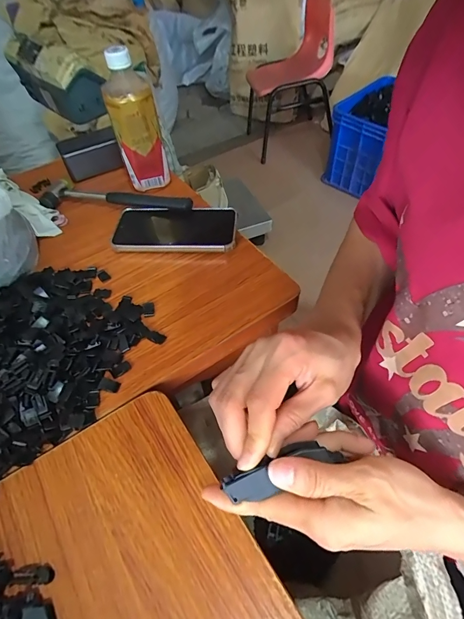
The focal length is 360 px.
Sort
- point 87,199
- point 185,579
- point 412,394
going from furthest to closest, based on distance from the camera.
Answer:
point 87,199 → point 185,579 → point 412,394

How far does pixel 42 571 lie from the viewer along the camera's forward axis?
0.270 meters

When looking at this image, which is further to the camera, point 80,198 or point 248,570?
point 80,198

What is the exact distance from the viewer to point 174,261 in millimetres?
475

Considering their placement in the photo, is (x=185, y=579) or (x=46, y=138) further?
(x=46, y=138)

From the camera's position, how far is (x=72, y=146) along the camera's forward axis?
1.827ft

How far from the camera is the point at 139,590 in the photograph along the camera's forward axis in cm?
26.8

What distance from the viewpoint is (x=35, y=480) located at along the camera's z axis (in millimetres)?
315

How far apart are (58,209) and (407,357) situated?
522mm

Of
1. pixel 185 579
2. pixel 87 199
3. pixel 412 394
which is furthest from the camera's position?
pixel 87 199

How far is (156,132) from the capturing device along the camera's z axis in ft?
1.632

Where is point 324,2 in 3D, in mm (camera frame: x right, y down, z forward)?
(358, -1187, 1393)

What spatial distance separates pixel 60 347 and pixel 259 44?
1.706m

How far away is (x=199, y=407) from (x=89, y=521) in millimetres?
198

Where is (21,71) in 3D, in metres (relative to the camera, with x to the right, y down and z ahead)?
(-0.476, -0.538, 0.812)

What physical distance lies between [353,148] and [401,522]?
1.373 meters

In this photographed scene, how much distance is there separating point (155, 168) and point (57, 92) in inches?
16.82

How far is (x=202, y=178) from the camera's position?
1131mm

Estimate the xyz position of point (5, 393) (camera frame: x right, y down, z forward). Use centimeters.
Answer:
(-21.5, 8.0, 34.0)

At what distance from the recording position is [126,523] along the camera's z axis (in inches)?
11.61

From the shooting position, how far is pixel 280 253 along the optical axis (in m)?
1.600

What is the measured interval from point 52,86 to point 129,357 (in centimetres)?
69.1

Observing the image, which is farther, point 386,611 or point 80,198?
point 80,198
